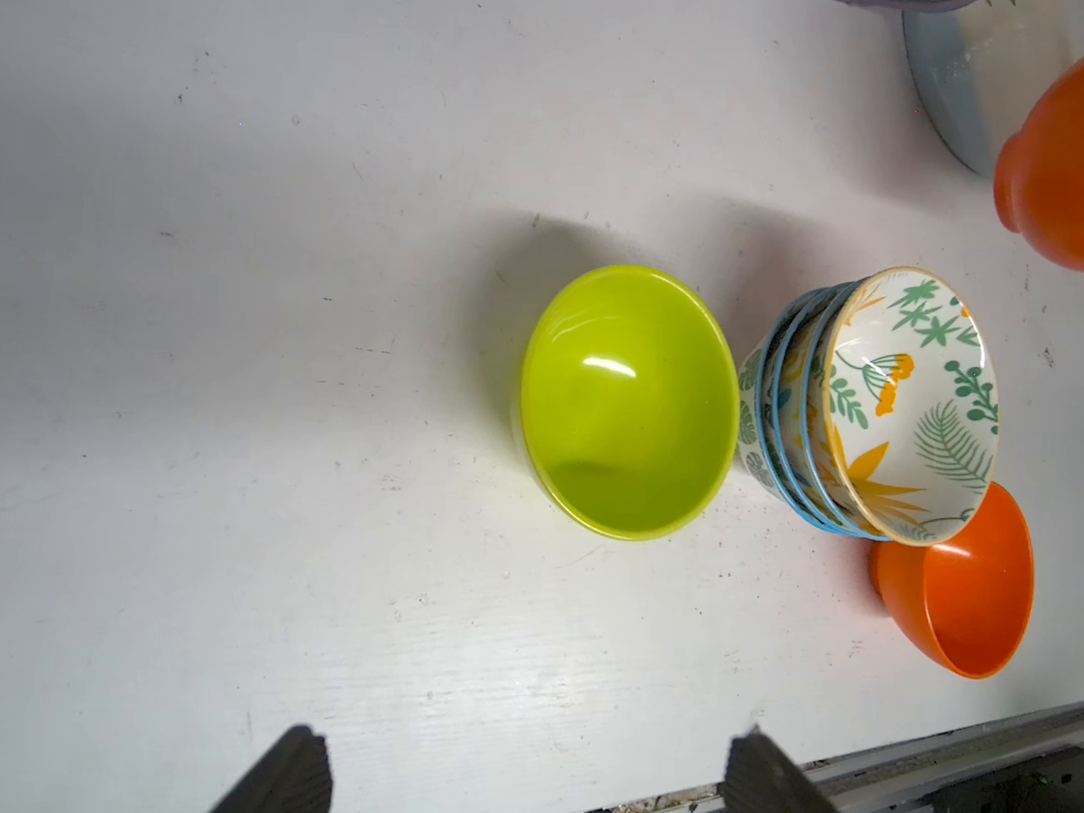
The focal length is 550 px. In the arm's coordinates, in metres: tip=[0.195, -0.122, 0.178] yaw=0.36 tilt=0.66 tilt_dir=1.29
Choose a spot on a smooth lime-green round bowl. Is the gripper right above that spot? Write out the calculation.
Smooth lime-green round bowl: pixel (627, 371)
Spot straight below the gripper: (379, 580)
Error right in the picture ≈ 0.118 m
Error up in the picture ≈ 0.092 m
Picture right, in the arm's axes = (cos(yaw), sin(yaw)) = (cos(0.36), sin(0.36)) = (0.936, 0.352)
Picture up, in the arm's axes = (-sin(yaw), cos(yaw)) = (-0.352, 0.936)
Move = error right × picture right + error up × picture up = 0.118 × (0.936, 0.352) + 0.092 × (-0.352, 0.936) = (0.078, 0.128) m
Target = tip + move = (0.195, -0.122) + (0.078, 0.128) = (0.273, 0.006) m
Distance to move = √(0.078² + 0.128²) = 0.150 m
Lined up (within 0.02 m)? 0.150 ≥ 0.02, so no
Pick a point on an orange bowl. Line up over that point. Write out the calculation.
Orange bowl: pixel (956, 590)
Spot straight below the gripper: (379, 580)
Error right in the picture ≈ 0.370 m
Error up in the picture ≈ -0.030 m
Picture right, in the arm's axes = (cos(yaw), sin(yaw)) = (cos(0.36), sin(0.36)) = (0.936, 0.352)
Picture up, in the arm's axes = (-sin(yaw), cos(yaw)) = (-0.352, 0.936)
Move = error right × picture right + error up × picture up = 0.370 × (0.936, 0.352) + (-0.030) × (-0.352, 0.936) = (0.357, 0.102) m
Target = tip + move = (0.195, -0.122) + (0.357, 0.102) = (0.552, -0.020) m
Distance to move = √(0.357² + 0.102²) = 0.371 m
Already lined up (within 0.02 m)? 0.371 ≥ 0.02, so no
